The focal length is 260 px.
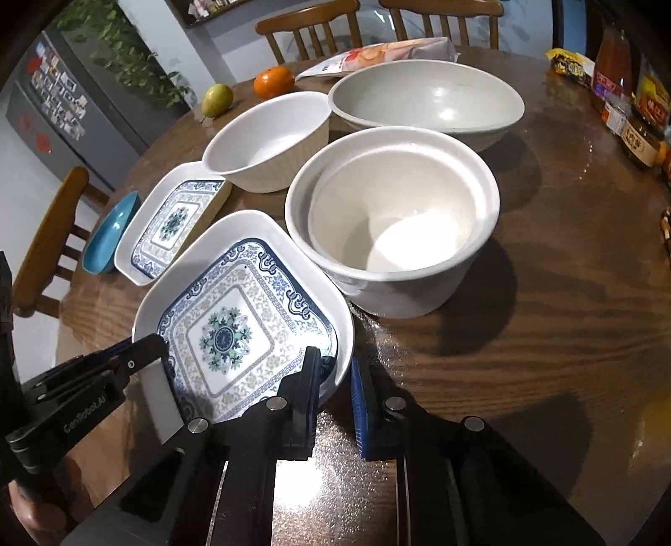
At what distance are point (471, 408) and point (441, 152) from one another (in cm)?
11.9

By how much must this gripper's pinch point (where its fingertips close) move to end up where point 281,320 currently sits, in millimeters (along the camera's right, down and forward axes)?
(-31, -18, 17)

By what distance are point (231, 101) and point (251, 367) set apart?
431 millimetres

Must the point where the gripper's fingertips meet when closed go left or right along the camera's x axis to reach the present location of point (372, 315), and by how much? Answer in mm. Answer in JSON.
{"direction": "right", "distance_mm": 19}

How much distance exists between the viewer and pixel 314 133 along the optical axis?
141 mm

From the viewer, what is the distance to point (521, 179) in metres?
0.14

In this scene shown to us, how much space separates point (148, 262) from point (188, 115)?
0.47m

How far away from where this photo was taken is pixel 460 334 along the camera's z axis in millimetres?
117

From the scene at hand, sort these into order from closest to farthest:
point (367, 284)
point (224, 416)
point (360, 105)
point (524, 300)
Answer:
point (367, 284) < point (524, 300) < point (224, 416) < point (360, 105)

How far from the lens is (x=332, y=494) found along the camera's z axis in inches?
3.90

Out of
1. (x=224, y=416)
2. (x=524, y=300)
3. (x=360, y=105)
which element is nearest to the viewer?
(x=524, y=300)

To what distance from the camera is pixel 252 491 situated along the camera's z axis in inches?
1.73

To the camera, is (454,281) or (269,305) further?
(269,305)

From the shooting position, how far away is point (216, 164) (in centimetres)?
17.6

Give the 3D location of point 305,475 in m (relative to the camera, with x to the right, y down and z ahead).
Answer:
(-0.014, 0.096, 0.107)

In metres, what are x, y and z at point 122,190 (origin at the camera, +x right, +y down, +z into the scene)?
(-0.436, -0.203, 0.375)

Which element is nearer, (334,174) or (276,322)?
(334,174)

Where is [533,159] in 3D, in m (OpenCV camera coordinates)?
(0.165, -0.106, 0.146)

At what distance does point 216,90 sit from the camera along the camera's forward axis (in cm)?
30.4

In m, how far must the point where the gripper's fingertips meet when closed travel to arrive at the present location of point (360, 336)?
0.02

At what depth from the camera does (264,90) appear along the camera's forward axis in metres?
0.27

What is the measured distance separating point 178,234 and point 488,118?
0.29 meters

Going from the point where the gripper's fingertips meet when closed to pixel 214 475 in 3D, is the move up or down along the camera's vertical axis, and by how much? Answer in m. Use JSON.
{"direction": "down", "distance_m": 0.019}

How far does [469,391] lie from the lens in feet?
0.34

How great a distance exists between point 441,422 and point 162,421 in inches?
6.69

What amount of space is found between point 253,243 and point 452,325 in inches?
5.45
